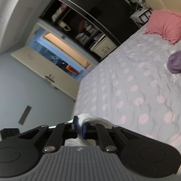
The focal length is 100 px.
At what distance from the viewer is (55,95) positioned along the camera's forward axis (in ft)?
7.949

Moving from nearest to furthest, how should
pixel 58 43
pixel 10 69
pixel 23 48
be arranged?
pixel 10 69
pixel 23 48
pixel 58 43

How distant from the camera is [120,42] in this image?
2.347m

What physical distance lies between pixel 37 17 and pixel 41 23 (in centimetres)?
22.7

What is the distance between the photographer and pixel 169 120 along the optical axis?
17.56 inches

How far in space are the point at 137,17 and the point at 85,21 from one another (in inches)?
59.75

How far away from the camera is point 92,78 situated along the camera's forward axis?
1.710 m

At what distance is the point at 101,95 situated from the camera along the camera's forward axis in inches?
46.21

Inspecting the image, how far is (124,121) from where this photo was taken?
713mm

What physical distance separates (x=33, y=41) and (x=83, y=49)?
2251 mm

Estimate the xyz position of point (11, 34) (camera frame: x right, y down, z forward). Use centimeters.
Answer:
(-182.4, -138.1, 168.5)

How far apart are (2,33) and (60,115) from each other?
7.621ft

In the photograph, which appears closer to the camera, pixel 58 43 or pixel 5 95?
pixel 5 95

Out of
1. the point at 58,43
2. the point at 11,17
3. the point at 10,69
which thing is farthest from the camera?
the point at 58,43

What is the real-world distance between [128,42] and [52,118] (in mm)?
2002

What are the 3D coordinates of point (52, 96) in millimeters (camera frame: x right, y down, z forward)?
(-894, 126, 2318)

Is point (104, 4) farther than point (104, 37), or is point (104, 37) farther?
point (104, 37)

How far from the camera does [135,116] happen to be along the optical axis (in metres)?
0.662

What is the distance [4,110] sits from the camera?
1.360 m

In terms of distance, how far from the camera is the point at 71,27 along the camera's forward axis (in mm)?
2552

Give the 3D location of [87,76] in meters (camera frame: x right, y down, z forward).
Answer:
(-0.044, -0.265, 1.929)

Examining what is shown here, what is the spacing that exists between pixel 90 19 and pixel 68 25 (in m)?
0.792

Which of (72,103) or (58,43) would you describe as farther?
(58,43)
